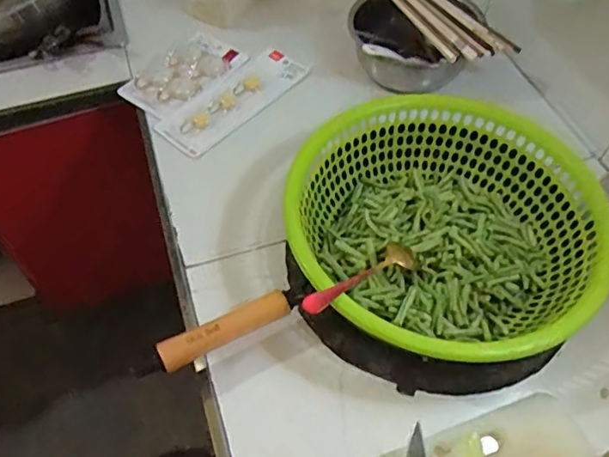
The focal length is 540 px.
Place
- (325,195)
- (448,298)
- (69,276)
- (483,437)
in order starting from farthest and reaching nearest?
(69,276) → (325,195) → (448,298) → (483,437)

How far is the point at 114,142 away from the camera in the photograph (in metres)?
1.186

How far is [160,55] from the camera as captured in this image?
0.911 meters

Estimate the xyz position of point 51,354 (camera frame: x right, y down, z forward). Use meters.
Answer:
(-0.698, 0.348, 1.467)

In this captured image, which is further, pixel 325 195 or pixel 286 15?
pixel 286 15

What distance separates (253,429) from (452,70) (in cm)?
59.3

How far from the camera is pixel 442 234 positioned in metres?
0.648

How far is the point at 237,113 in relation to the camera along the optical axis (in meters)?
0.837

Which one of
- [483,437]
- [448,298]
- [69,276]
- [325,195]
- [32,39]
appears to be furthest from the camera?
[69,276]

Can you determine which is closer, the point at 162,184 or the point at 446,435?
the point at 446,435

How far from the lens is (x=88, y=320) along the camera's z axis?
4.835 feet

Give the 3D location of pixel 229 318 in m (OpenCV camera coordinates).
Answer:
(-0.080, 0.096, 0.576)

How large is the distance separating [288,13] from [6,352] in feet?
3.784

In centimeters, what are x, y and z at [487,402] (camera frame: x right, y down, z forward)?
(19.3, 18.4, 58.6)

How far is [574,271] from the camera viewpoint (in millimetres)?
623

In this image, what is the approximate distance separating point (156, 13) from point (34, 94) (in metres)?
0.252

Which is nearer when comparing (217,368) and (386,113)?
(217,368)

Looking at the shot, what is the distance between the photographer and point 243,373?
2.012ft

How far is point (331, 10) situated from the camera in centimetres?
103.2

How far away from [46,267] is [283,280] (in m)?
0.923

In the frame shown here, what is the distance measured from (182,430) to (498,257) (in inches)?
36.71

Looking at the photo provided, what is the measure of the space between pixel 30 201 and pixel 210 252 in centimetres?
67.3

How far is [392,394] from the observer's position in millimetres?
587
